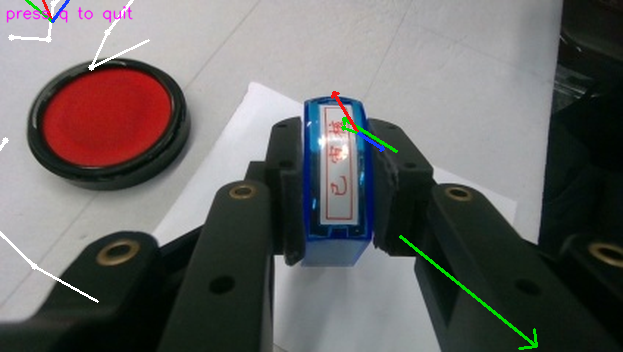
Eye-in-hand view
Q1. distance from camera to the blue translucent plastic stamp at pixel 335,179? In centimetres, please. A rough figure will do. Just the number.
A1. 10

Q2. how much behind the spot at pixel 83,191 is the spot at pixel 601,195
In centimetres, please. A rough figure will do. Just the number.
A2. 10

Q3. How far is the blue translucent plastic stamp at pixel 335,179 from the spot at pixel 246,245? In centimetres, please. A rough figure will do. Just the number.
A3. 5

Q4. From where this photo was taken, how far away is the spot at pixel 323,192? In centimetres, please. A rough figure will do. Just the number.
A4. 10

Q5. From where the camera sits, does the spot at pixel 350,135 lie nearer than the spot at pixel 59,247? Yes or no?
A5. Yes

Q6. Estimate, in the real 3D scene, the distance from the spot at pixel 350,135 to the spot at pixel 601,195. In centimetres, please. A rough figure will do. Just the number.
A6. 25

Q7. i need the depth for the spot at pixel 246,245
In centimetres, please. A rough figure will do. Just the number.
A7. 6

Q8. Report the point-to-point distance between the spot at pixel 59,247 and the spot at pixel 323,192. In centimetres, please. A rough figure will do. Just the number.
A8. 12

